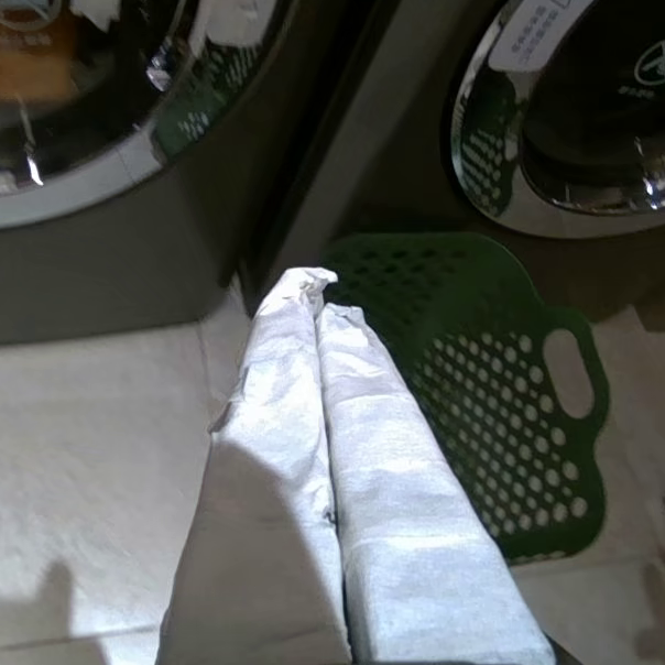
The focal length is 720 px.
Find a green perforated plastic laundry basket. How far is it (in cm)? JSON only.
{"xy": [439, 289], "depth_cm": 93.4}
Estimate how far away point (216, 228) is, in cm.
83.0
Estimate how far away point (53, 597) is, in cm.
86.1
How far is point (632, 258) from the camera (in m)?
0.99
